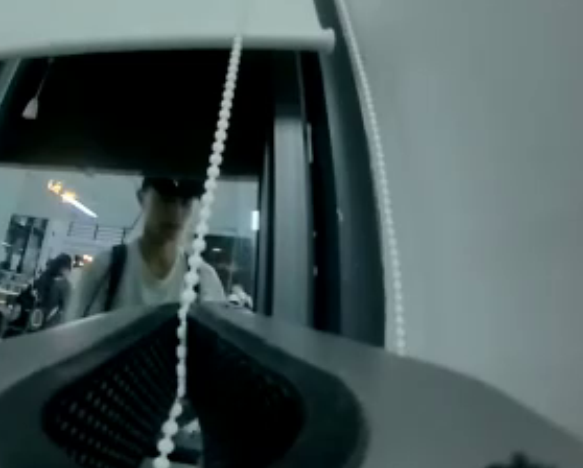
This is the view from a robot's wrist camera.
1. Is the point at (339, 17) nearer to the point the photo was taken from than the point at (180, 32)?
No.
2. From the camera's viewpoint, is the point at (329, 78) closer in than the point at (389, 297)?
No.
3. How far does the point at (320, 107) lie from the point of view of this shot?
30.5 centimetres.
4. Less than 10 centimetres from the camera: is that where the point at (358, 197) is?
No.
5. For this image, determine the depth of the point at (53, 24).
23.9 centimetres.
